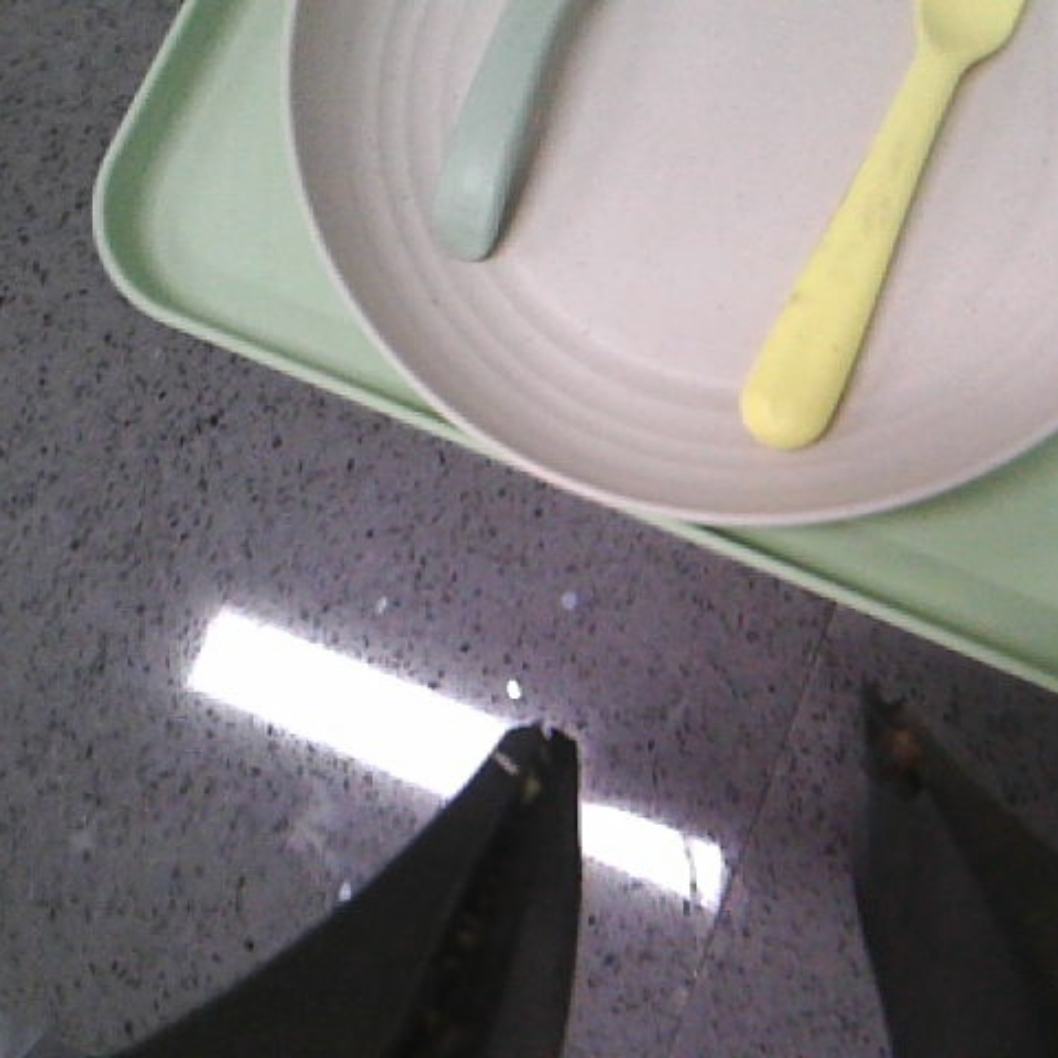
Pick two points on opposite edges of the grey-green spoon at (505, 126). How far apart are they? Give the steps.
Physical span ≈ 1.9 cm
Opposite edges: (459, 111), (535, 136)
Apparent span = √((535 - 459)² + (136 - 111)²) = 80 px
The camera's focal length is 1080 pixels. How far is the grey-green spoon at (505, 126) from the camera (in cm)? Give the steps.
Distance from the camera = focal length · physical span / apparent span = 1080 · 1.9 / 80 = 25.6 cm
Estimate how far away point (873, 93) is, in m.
0.280
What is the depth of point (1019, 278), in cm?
27.1
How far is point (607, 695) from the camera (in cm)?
26.6
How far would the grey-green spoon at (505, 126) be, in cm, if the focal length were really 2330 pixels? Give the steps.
Distance from the camera = focal length · physical span / apparent span = 2330 · 1.9 / 80 = 55.3 cm
